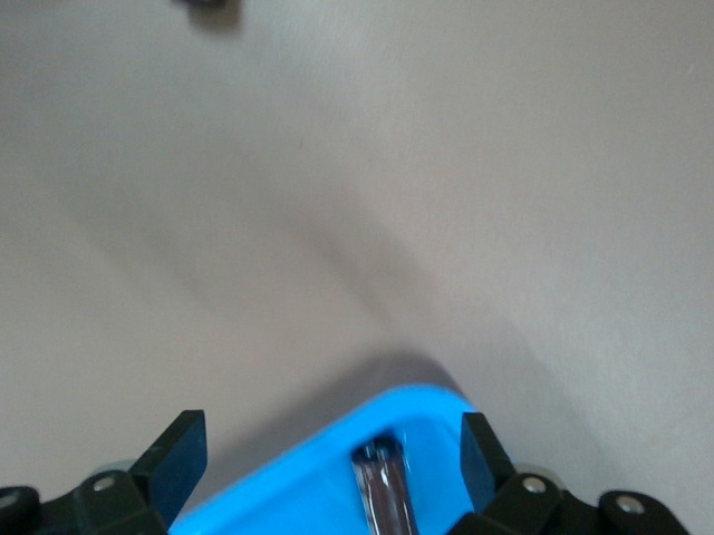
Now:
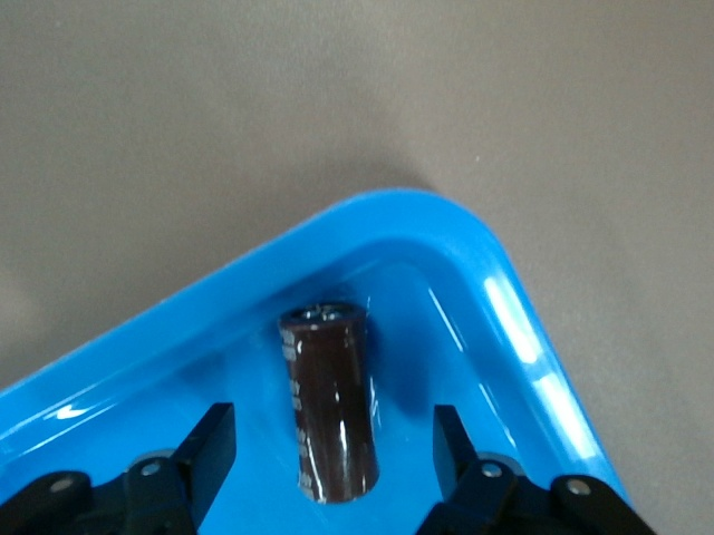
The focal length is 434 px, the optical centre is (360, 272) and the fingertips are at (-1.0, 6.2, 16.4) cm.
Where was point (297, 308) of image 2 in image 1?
[360, 447]
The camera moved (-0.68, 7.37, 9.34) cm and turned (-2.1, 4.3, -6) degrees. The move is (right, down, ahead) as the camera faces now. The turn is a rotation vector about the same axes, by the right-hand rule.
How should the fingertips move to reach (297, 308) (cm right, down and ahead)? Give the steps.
Match in image 1: (360, 447)
Lens distortion: small
With the camera's turn undone = (360, 447) rotated by (2.1, -4.3, 6) degrees = (310, 427)
Disparity in y = 427 - 308 = 119 px
Pixels from centre = 427 - 272 = 155 px
Depth = (focal length * move down - pixels from centre * move ahead) / disparity = (434 * 7.37 - 155 * 9.34) / 119 = (3198.58 - 1447.7) / 119 = 1750.88 / 119 = 14.7 cm
Right of the camera = (x - centre x) * depth / focal length = (297 - 360) * 14.7 / 434 = -2.1 cm
Down from the camera = (y - centre y) * depth / focal length = (308 - 272) * 14.7 / 434 = 1.2 cm
Offset = (right, down, depth) - fingertips = (-2.1, 1.2, 14.7) - (-1.0, 6.2, 16.4) = (-1.1, -5.0, -1.7) cm
Between the fingers? no
